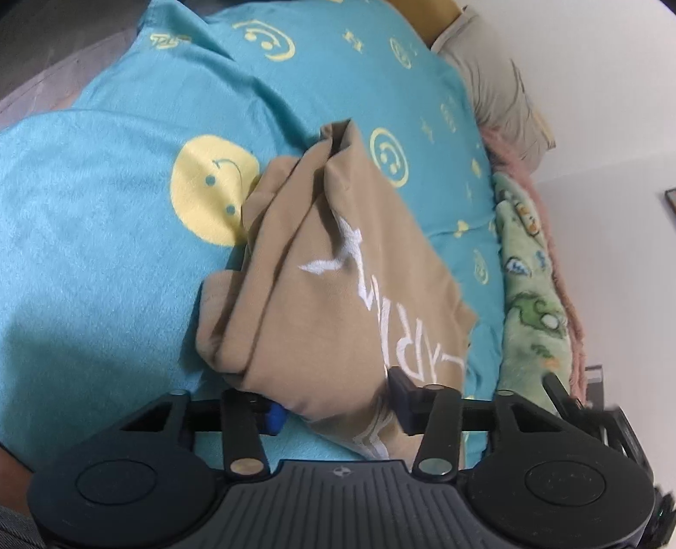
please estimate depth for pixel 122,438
5.8 centimeters
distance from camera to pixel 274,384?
10.4 centimeters
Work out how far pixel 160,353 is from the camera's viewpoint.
14.0 centimeters
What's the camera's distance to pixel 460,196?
58.1 centimeters
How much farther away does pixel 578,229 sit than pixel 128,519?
101.2 centimeters
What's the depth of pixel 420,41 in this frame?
76.5 centimeters
